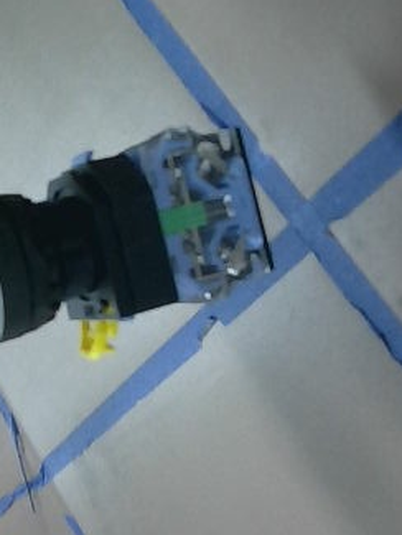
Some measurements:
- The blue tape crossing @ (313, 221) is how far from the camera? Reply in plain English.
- The blue tape crossing @ (313, 221) lies at roughly 21.3cm from the camera.
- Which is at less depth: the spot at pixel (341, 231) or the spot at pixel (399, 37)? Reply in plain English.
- Weighing the spot at pixel (341, 231) against the spot at pixel (399, 37) for camera distance, the nearer is the spot at pixel (399, 37).
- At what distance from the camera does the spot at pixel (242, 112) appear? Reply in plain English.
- The range from the camera to the spot at pixel (242, 112) is 21.6cm.
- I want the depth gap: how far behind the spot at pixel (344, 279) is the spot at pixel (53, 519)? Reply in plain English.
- The spot at pixel (53, 519) is more remote from the camera than the spot at pixel (344, 279) by 19.1cm.
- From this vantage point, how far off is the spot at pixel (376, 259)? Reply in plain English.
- The depth at the spot at pixel (376, 259) is 20.4cm.
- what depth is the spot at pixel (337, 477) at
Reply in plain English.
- The range from the camera to the spot at pixel (337, 477) is 24.4cm.
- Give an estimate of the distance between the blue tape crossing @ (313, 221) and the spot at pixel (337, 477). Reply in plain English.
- distance from the blue tape crossing @ (313, 221) to the spot at pixel (337, 477) is roughly 8.4cm
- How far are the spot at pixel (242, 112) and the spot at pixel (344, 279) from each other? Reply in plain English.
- The spot at pixel (242, 112) and the spot at pixel (344, 279) sit about 5.4cm from each other.
